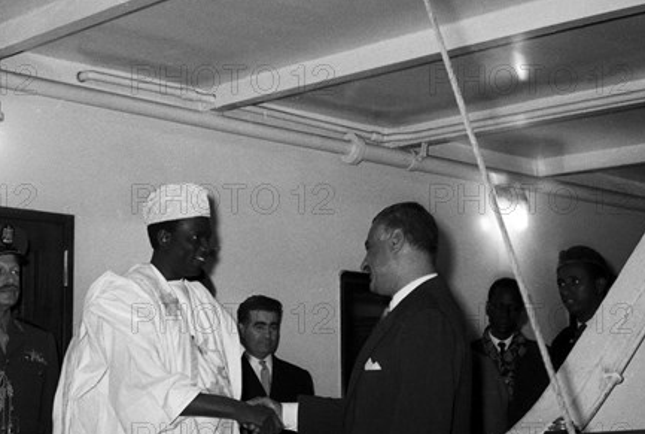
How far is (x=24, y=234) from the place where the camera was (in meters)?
5.92

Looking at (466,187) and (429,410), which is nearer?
(429,410)

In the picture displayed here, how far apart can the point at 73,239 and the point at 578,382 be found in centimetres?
499

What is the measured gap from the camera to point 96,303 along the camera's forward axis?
13.2 feet

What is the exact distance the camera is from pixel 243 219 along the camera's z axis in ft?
27.2

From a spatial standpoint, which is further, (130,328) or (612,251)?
(612,251)

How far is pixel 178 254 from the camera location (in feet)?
14.0

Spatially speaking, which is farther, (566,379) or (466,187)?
(466,187)

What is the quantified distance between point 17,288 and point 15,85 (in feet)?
5.18

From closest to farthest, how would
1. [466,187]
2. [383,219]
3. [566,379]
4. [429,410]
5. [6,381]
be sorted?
[566,379] → [429,410] → [383,219] → [6,381] → [466,187]

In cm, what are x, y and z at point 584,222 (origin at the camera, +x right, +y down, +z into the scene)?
(267, 6, 1211)

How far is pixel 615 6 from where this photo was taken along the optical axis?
615cm

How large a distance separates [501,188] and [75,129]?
4.98m

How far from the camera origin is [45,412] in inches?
217

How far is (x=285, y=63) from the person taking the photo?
7.48 m

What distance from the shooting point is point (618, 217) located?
12.7 metres

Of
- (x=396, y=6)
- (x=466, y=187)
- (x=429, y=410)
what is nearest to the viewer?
(x=429, y=410)

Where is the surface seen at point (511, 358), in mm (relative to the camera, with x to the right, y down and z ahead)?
(1316, 986, 8225)

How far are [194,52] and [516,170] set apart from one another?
4663 millimetres

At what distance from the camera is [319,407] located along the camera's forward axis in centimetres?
368

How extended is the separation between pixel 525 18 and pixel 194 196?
2.90 meters

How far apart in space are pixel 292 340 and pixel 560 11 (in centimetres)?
326

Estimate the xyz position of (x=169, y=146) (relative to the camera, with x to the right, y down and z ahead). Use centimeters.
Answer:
(-101, -46, 773)
